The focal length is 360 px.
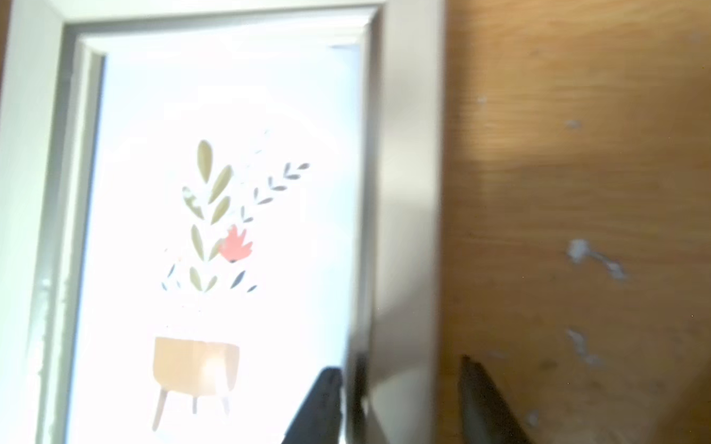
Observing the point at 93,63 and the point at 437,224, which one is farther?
the point at 93,63

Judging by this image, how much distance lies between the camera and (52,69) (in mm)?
124

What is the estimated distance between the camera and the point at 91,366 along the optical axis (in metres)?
0.126

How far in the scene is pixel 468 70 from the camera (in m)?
0.103

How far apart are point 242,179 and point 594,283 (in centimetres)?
10.8

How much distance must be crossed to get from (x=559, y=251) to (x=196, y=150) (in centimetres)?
11.6

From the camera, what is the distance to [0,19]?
148 millimetres

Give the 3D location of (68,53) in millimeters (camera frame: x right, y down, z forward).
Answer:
(-96, -54, 124)

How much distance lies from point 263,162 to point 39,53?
86 millimetres

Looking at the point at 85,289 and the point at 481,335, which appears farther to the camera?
the point at 85,289

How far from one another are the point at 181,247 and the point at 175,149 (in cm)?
3.0

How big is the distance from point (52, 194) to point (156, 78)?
0.048m

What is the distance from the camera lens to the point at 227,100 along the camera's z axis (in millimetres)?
118

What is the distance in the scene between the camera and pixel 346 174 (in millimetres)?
109

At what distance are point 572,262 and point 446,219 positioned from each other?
37mm

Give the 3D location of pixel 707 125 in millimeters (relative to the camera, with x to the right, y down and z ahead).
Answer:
(97, -25, 89)

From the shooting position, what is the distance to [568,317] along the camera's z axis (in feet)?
0.323

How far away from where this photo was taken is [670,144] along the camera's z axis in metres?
0.091

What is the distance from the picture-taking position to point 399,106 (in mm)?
101

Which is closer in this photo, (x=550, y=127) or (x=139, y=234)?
(x=550, y=127)

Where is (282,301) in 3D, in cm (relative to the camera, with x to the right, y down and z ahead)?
(-2.2, 2.2, 11.3)
